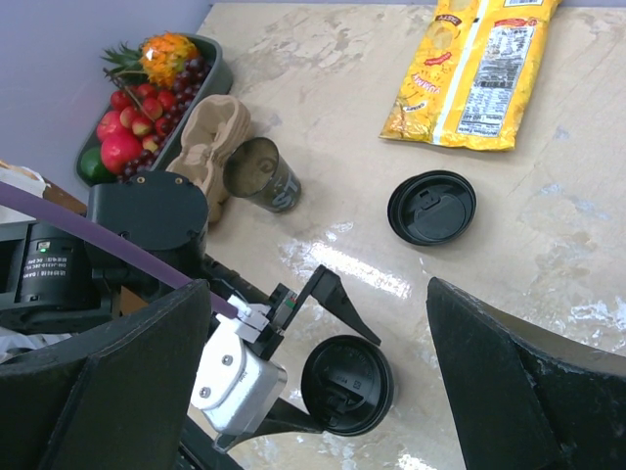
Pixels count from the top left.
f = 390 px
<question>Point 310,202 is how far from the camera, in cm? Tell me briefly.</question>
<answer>Measured from the camera, point 310,202 is 56 cm away.</answer>
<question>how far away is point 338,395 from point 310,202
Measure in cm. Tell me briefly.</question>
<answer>The Euclidean distance from point 310,202 to point 338,395 measures 29 cm.</answer>
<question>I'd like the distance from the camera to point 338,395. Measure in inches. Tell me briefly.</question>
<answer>The camera sees point 338,395 at a depth of 14 in.</answer>
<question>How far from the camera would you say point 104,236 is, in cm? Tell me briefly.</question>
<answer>From the viewpoint of this photo, point 104,236 is 16 cm away.</answer>
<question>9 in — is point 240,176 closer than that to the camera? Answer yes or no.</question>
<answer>no</answer>
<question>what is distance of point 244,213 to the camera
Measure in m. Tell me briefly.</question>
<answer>From where the picture was taken, point 244,213 is about 0.61 m away.</answer>
